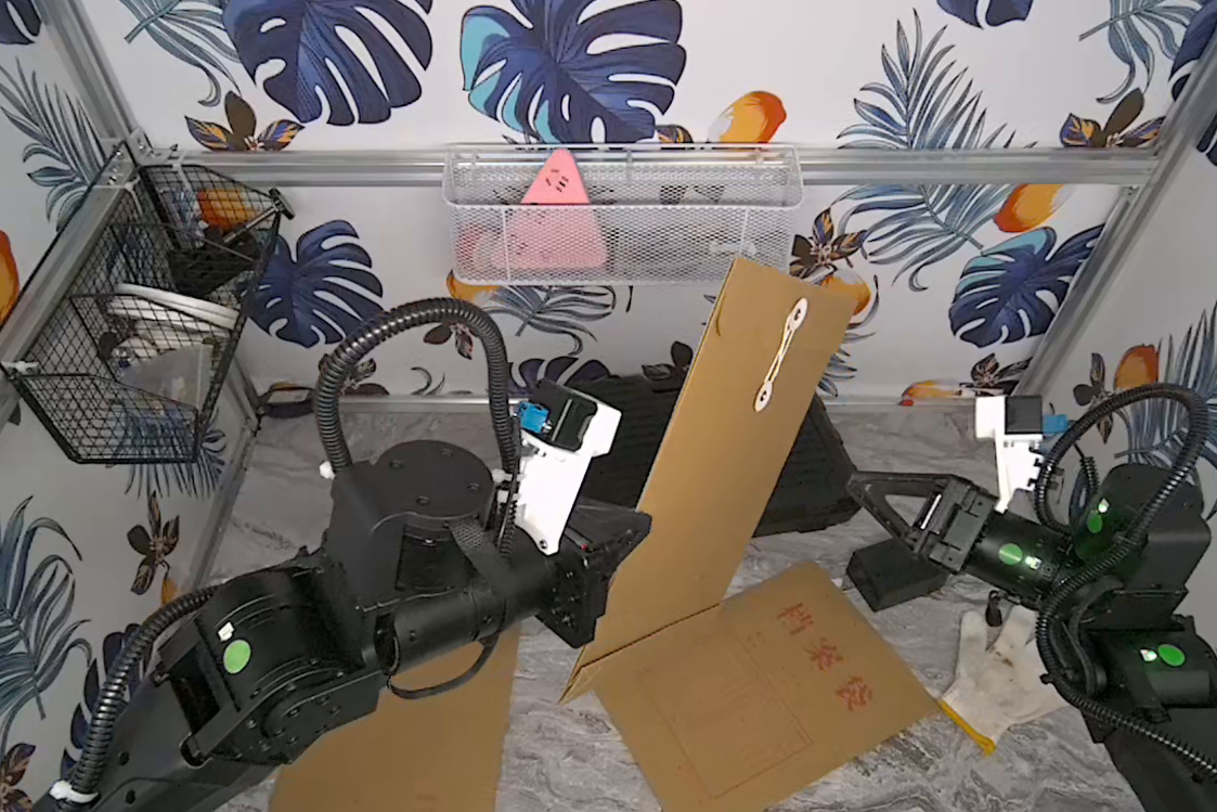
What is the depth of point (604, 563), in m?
0.455
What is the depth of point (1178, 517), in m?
0.506
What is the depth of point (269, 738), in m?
0.371
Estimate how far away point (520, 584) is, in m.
0.452
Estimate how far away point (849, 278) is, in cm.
110.1
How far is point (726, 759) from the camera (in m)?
0.900
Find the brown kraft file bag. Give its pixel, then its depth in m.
(417, 804), 0.861 m
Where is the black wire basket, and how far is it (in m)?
(180, 255), 0.993 m
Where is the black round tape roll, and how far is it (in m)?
(282, 400), 1.231 m
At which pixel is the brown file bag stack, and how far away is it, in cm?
(724, 712), 93.0 cm
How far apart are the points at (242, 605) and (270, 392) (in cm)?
95.6
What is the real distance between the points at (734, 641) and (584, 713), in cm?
20.7
